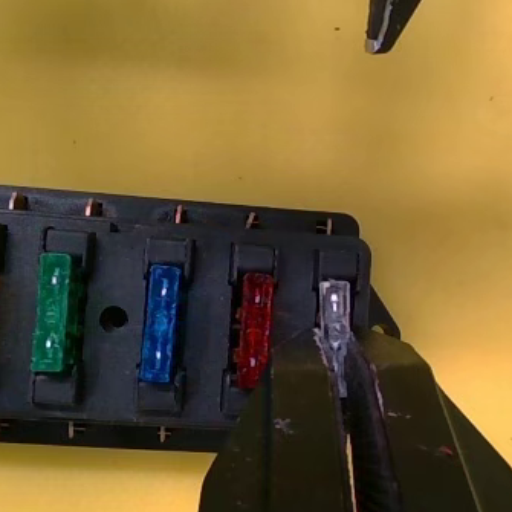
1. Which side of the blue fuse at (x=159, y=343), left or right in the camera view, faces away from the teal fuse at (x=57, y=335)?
Right.
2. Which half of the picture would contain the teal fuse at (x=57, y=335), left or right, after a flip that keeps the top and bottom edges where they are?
Right.
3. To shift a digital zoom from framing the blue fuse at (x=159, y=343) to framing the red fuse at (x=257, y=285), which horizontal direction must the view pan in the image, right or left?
Right.
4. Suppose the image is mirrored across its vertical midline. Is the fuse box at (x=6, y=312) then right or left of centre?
Right.
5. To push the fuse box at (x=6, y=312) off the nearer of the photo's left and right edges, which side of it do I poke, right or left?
Right.
